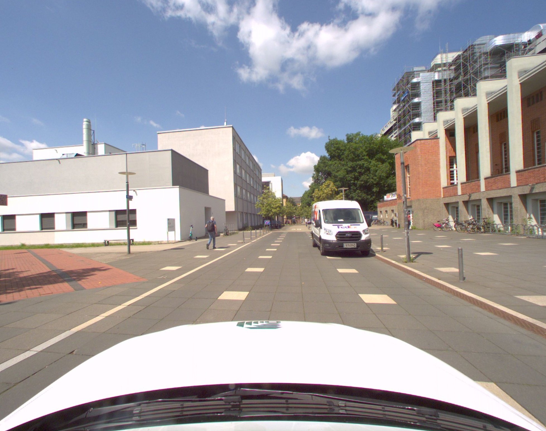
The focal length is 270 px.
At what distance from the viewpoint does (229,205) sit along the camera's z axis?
134 ft

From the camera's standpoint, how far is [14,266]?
31.0 ft

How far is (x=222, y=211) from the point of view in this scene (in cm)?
3446

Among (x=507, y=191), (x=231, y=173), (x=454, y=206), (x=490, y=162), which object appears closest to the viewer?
(x=507, y=191)

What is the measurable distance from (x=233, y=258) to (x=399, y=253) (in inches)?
272

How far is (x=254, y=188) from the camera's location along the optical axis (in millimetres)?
60985

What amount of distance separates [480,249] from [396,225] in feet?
87.0

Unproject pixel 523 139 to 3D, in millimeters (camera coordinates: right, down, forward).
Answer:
(18473, -5538, 21545)

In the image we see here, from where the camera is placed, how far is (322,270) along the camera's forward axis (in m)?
8.10

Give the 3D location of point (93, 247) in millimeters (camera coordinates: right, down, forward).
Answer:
(-13304, 2304, 18986)

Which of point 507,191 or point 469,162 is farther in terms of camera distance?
point 469,162

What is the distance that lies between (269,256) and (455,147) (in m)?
25.7

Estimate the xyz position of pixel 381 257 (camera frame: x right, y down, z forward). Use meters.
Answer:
(4.12, 1.61, 10.71)

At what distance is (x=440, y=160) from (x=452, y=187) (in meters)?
3.23

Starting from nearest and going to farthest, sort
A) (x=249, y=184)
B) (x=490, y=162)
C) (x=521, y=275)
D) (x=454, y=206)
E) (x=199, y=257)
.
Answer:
(x=521, y=275)
(x=199, y=257)
(x=490, y=162)
(x=454, y=206)
(x=249, y=184)

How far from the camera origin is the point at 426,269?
26.4 ft

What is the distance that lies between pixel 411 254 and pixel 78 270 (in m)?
12.0

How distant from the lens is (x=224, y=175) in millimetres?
40783

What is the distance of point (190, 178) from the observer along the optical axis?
92.1 ft

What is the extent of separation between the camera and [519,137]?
18.9 metres

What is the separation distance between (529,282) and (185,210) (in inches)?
831
